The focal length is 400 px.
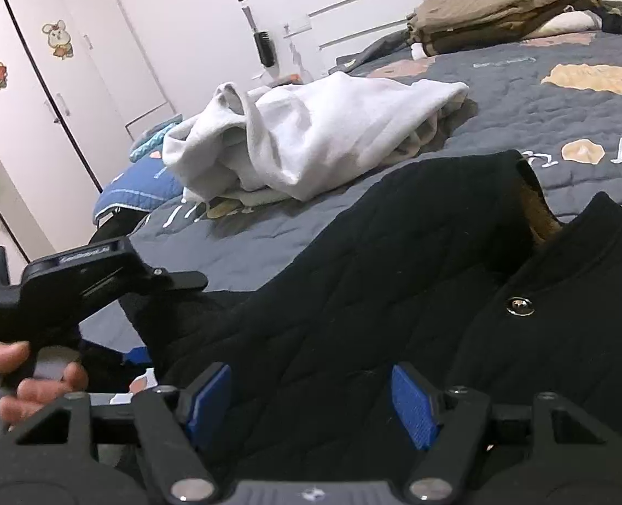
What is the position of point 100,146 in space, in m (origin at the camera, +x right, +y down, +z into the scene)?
(-1.047, -0.543, 1.813)

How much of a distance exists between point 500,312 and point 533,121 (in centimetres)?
42.7

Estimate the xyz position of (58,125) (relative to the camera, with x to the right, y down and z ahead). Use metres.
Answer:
(-1.195, -0.621, 1.618)

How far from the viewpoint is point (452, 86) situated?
59.3 centimetres

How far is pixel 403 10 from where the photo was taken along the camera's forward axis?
141.9 cm

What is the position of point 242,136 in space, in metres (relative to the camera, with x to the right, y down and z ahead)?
(-0.089, -0.150, 0.512)

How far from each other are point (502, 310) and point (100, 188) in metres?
1.983

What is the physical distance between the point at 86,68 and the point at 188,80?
0.589 meters

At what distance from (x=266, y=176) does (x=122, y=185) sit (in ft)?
2.164

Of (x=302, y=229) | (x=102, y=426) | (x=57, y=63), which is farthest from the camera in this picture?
(x=57, y=63)

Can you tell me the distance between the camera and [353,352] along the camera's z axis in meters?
0.223

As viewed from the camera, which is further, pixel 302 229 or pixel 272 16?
pixel 272 16

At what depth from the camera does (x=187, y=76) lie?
2.089m

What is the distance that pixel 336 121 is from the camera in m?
0.521

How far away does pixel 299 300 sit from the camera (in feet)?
0.797

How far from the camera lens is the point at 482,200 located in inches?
9.47

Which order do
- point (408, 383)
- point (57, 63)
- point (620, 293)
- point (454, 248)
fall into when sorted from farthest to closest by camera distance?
point (57, 63) > point (454, 248) > point (620, 293) > point (408, 383)

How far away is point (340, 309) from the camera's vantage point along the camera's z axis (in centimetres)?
23.7

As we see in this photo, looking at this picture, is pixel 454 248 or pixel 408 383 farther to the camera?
pixel 454 248

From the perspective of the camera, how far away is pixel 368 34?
154.5cm

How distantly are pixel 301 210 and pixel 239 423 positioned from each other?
1.126ft

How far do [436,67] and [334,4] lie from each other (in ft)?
2.543

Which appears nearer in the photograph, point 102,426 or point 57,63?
point 102,426
